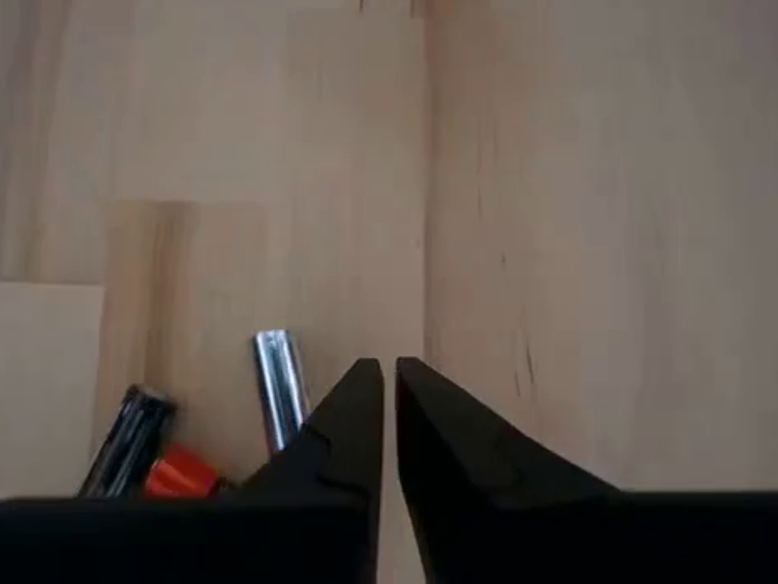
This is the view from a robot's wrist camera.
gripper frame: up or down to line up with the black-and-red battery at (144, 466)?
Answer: down
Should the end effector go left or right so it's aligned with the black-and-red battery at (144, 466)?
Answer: left
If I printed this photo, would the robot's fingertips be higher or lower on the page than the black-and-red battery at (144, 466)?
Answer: higher
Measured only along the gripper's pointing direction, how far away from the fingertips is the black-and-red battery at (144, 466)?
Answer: 0.020m
